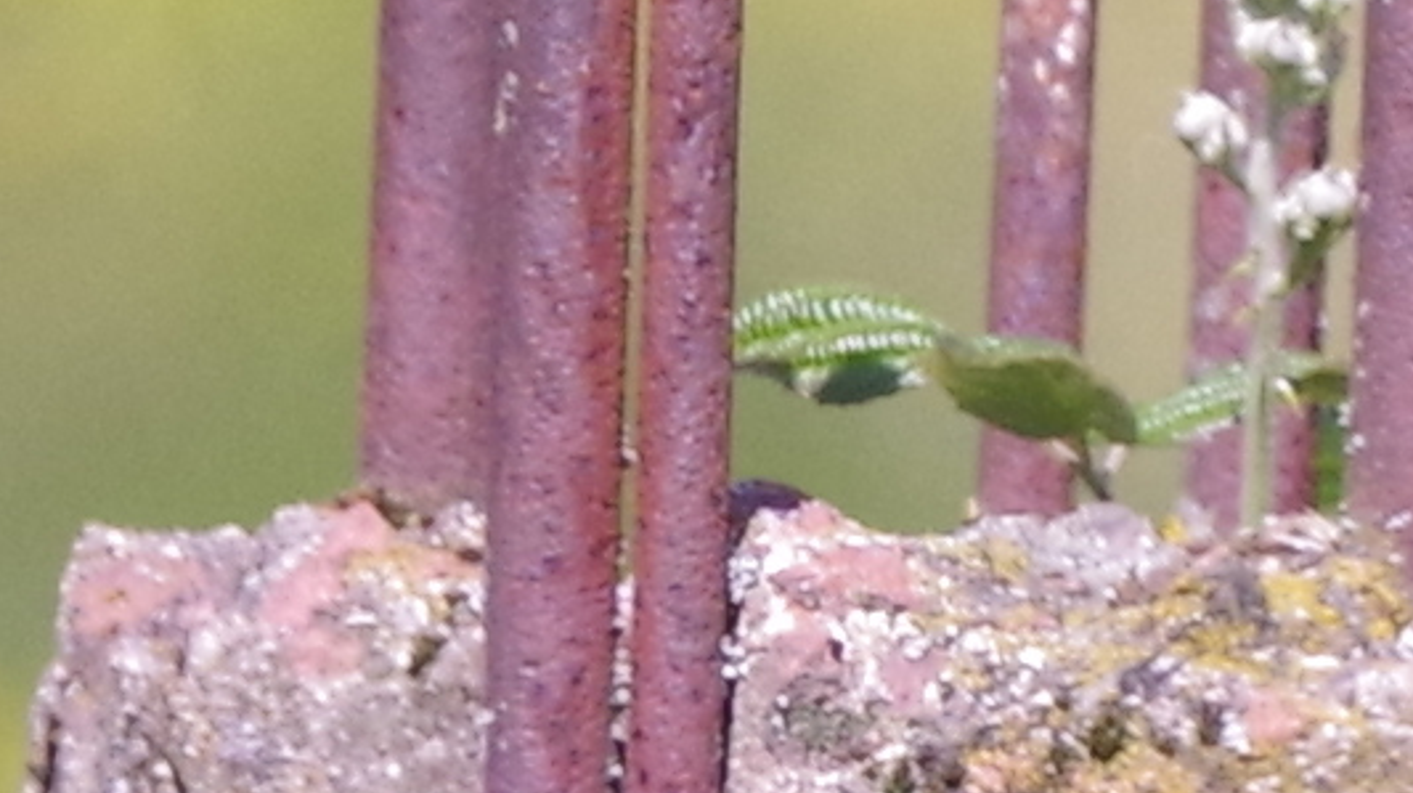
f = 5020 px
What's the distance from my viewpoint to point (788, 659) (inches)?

23.9 inches

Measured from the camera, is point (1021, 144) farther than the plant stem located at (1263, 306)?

yes

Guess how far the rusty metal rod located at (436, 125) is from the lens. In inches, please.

26.0 inches

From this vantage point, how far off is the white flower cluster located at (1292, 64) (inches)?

25.4 inches

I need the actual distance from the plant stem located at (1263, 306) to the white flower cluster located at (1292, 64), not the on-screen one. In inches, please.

1.2 inches

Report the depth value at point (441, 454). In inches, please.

26.0 inches

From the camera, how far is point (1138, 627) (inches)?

24.1 inches

